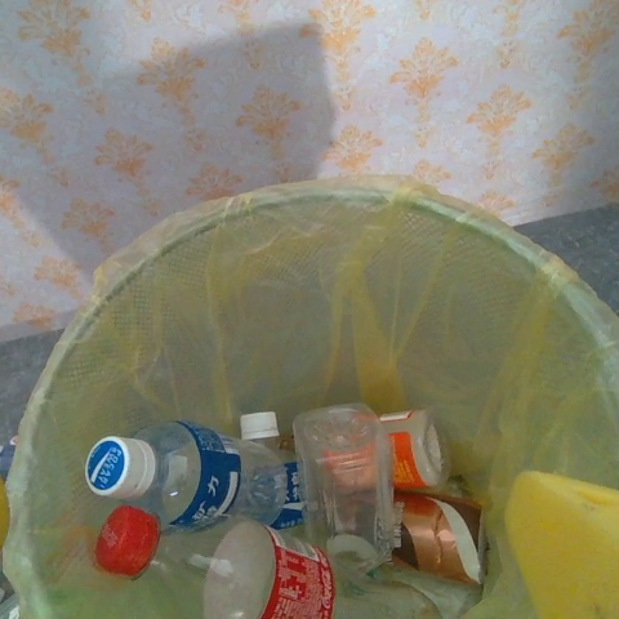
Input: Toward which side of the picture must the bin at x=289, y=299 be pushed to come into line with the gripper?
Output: left
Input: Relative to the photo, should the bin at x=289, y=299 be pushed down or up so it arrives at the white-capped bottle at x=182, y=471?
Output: down
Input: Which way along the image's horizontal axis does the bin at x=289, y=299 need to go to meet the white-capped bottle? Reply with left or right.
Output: left
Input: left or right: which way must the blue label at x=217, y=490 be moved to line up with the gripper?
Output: right
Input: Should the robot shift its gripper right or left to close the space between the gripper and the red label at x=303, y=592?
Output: right
